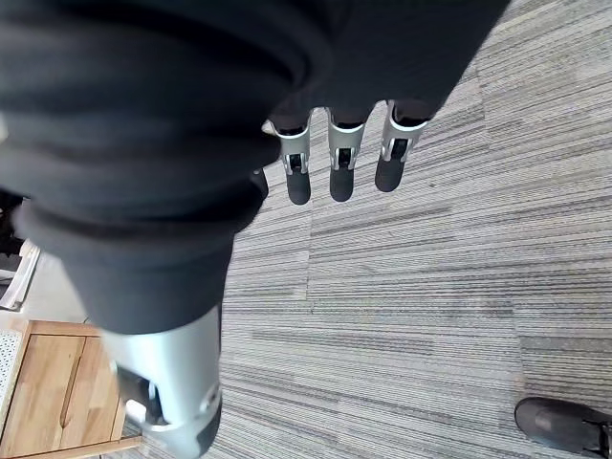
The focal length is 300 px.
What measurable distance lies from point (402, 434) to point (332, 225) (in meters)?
0.484

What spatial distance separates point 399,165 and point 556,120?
608 millimetres

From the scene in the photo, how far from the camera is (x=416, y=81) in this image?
0.074m

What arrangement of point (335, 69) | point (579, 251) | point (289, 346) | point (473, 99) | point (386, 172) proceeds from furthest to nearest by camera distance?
point (289, 346)
point (473, 99)
point (579, 251)
point (386, 172)
point (335, 69)

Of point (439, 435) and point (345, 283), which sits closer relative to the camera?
point (439, 435)

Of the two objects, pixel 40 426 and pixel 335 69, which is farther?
pixel 40 426

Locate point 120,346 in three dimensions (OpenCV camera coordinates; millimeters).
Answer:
(-38, 23, 68)

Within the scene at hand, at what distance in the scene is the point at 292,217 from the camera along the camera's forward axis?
896mm

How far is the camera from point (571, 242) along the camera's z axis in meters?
0.505

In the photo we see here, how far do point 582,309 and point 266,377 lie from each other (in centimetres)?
68.4

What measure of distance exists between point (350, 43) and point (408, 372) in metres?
0.668

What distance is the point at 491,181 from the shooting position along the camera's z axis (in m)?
0.591

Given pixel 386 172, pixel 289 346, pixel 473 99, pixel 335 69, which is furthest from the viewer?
pixel 289 346

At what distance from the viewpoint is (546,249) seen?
52.3 centimetres

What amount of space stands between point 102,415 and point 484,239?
4.256 ft

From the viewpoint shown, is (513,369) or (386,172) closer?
(386,172)

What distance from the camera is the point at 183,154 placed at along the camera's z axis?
51 millimetres

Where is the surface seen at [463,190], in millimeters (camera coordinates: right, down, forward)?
(350, -109, 617)

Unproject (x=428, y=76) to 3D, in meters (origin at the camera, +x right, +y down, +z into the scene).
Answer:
(0.033, -0.040, 0.073)

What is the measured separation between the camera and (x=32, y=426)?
3.072 feet

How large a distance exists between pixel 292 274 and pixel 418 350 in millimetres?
368

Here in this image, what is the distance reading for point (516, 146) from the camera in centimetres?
57.9

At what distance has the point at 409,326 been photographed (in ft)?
2.058
